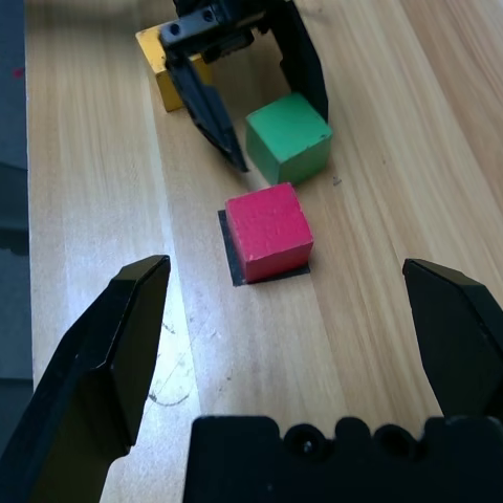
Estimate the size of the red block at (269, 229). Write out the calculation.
Actual size: about 5.2 cm
Edge pixels: (257, 191), (283, 271)
Apparent size = sqrt((283 - 257)^2 + (271 - 191)^2) = 84 px
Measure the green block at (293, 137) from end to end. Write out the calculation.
Actual size: about 5.5 cm
Edge pixels: (253, 160), (324, 121)
Apparent size = sqrt((324 - 253)^2 + (160 - 121)^2) = 81 px
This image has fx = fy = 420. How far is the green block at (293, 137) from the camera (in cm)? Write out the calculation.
Distance = focal length * actual size / apparent size = 420 * 5.5 / 81 = 28.5 cm
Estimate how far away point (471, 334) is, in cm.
9.2
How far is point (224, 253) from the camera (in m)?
0.271
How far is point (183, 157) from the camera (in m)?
0.297
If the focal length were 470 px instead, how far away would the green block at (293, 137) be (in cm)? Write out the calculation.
Distance = focal length * actual size / apparent size = 470 * 5.5 / 81 = 31.9 cm
